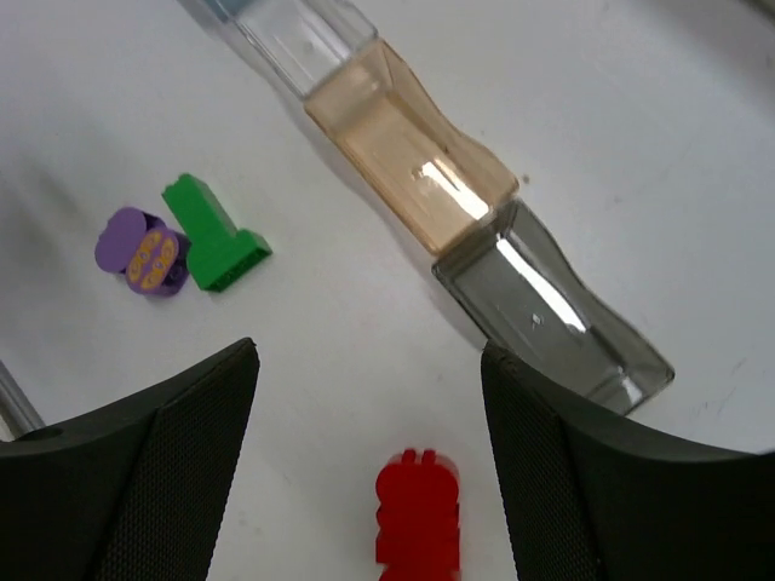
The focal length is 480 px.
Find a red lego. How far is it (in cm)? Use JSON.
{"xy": [418, 508], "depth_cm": 35.6}
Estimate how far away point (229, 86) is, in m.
0.451
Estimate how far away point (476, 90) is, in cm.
40.9
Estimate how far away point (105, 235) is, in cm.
42.5
